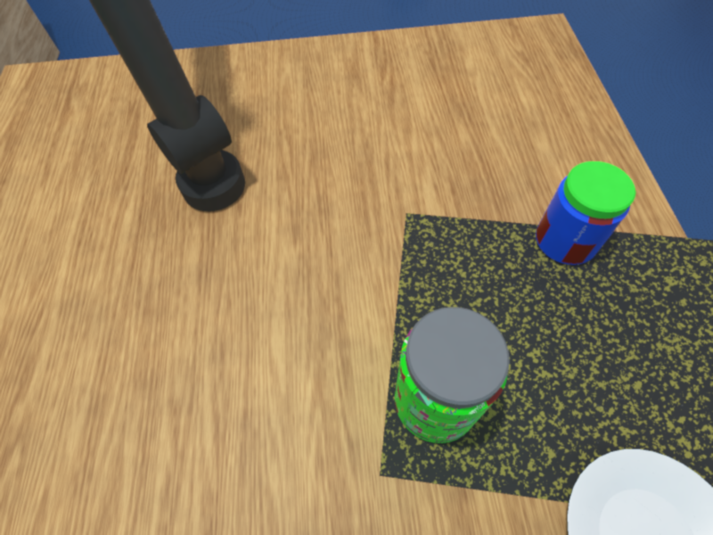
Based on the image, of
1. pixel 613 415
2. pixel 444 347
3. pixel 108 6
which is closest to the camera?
pixel 444 347

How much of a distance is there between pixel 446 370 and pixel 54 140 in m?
0.672

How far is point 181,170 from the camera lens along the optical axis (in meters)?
0.535

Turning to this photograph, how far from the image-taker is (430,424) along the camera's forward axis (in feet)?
1.293

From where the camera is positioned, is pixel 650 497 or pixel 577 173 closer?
pixel 650 497

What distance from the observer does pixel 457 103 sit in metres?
0.699

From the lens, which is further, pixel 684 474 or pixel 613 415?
pixel 613 415

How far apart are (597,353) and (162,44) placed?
54.8cm

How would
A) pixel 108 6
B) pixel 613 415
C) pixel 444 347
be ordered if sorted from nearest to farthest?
pixel 444 347
pixel 108 6
pixel 613 415

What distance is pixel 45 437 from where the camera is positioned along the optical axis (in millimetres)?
474

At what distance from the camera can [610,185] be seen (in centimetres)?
47.8

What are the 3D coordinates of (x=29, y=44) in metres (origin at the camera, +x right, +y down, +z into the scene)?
(-1.123, -0.767, 1.595)

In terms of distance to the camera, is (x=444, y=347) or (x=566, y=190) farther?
(x=566, y=190)

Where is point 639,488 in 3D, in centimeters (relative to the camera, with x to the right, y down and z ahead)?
(26.2, 20.4, 42.9)

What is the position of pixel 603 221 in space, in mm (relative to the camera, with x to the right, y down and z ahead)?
(254, -47, 476)

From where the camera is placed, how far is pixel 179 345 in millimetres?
519

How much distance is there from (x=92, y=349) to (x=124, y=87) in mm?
445

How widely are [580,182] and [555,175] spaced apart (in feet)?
0.497

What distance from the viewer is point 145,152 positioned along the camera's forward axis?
669 mm

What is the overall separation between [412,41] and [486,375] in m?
0.632

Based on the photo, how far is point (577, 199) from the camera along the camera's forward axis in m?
0.472

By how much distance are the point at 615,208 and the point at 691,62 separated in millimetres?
1623

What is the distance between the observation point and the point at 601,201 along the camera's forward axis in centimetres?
46.8
